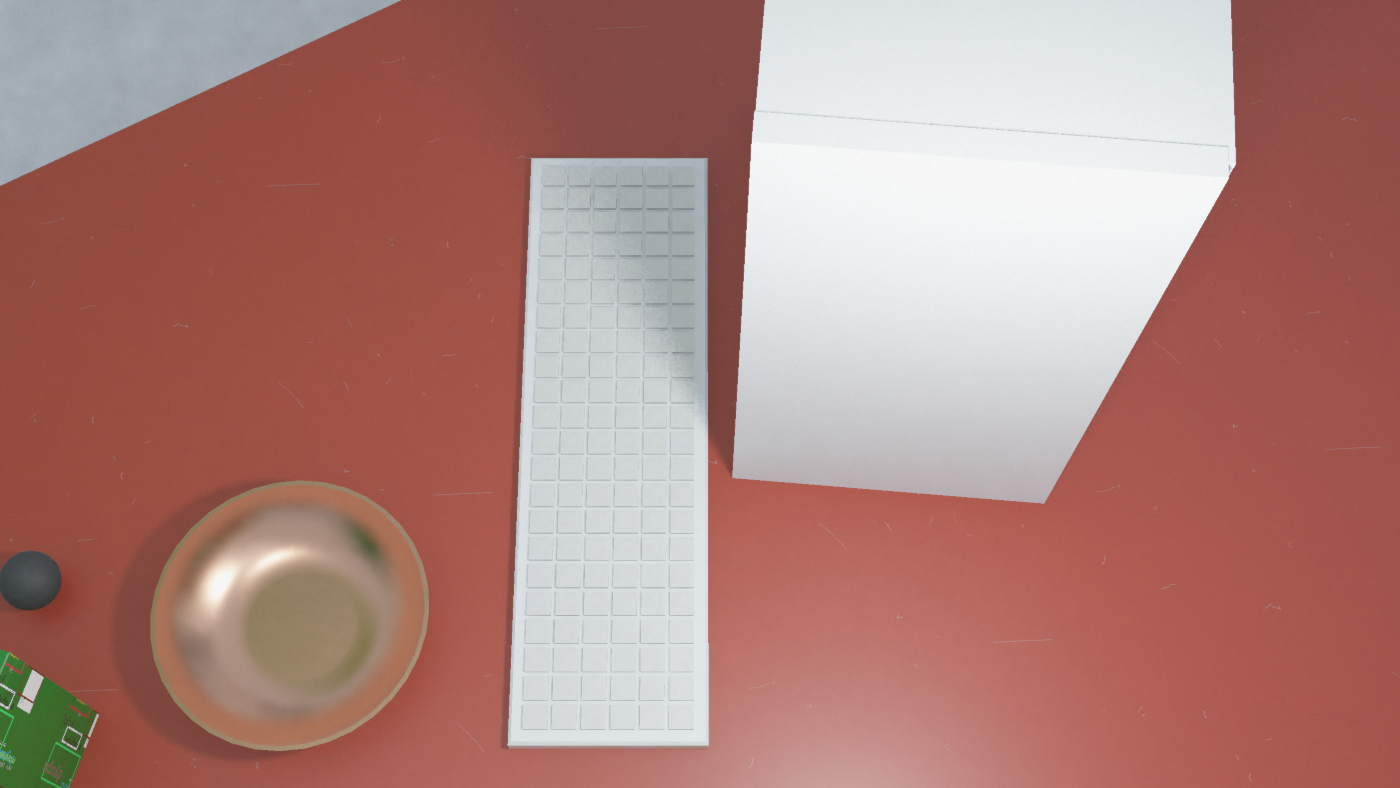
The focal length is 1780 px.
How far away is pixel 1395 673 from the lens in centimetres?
118.7

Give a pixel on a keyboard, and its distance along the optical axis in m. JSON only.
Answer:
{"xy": [613, 459], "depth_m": 1.228}

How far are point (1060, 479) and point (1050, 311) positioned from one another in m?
0.313

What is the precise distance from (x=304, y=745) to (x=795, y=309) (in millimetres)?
432

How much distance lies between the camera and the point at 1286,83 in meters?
1.359

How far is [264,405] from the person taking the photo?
1.257 metres

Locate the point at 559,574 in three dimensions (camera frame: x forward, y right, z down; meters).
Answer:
(1.194, -0.094, 0.121)

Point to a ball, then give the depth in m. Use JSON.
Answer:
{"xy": [30, 580], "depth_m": 1.169}

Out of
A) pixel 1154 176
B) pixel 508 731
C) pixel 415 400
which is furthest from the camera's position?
pixel 415 400

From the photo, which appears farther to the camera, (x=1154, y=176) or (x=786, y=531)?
(x=786, y=531)

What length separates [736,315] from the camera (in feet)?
4.214

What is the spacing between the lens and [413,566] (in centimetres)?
117.9

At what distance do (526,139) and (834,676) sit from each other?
1.521ft

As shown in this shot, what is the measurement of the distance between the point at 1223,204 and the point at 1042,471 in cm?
29.0

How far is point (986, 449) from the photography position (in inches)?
45.09

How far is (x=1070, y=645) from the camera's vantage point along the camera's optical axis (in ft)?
3.916

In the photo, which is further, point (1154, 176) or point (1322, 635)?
point (1322, 635)

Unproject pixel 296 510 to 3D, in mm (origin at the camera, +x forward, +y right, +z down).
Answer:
(1205, -272, 79)

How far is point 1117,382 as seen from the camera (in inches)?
49.82
